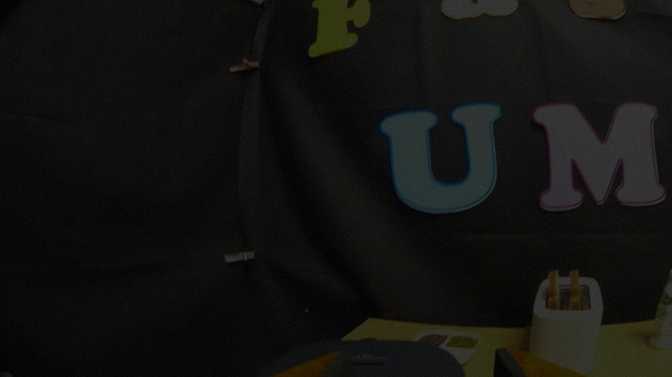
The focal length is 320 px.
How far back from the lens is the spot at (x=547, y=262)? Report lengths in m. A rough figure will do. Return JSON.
{"result_m": 0.63}
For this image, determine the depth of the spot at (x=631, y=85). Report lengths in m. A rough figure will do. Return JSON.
{"result_m": 0.50}
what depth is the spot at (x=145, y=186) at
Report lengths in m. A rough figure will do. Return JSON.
{"result_m": 0.76}
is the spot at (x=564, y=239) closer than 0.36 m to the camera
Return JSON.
{"result": false}
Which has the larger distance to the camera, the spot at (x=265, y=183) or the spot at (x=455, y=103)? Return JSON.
{"result": "spot at (x=265, y=183)"}
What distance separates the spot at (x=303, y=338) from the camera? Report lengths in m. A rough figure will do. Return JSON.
{"result_m": 0.94}
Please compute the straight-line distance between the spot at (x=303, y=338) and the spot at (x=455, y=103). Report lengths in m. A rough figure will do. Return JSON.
{"result_m": 0.94}
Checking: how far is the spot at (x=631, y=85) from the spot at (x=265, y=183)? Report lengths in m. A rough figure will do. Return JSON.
{"result_m": 1.15}
